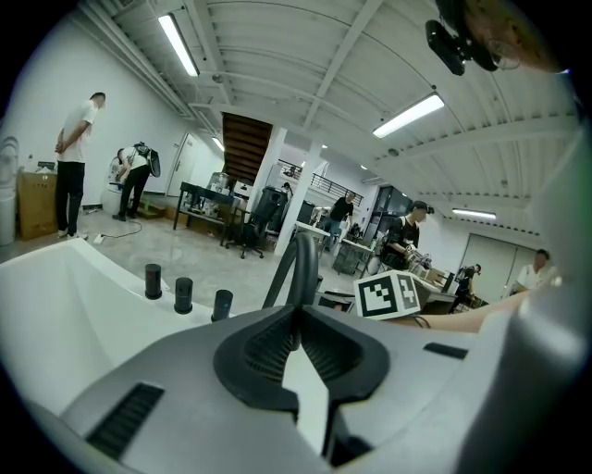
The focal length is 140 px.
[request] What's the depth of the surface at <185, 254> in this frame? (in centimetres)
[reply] 157.0 centimetres
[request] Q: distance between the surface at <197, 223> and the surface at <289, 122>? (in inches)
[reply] 111.6 inches
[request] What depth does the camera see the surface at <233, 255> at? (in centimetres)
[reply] 213.5 centimetres
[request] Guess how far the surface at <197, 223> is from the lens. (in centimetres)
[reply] 258.5 centimetres
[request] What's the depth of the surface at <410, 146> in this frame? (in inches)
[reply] 76.6 inches
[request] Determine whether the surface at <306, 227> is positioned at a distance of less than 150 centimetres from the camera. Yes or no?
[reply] no
